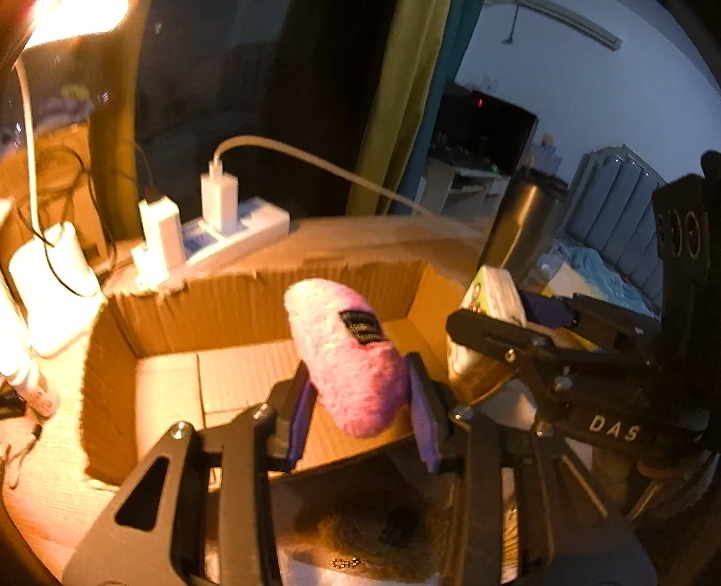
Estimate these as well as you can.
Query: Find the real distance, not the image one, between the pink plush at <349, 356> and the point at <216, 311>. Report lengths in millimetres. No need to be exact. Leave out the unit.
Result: 128
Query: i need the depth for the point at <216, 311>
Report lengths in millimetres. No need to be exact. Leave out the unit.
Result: 176
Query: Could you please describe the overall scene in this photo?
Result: Black gripper arms are working over a wooden table beside a lit lamp, with an open cardboard box and a white power strip on the table. One gripper has a fuzzy pink item between its jaws, and another on the right has a pale item at its jaws. In the background there are curtains, a dark screen and what looks like a bed with a padded grey headboard.
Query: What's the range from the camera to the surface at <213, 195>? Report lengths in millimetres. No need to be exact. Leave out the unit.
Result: 255
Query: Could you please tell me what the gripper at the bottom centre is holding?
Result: It is holding a fuzzy pink plush item with a black label on it.
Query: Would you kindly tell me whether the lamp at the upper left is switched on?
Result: Yes, the lamp at the upper left is glowing brightly.
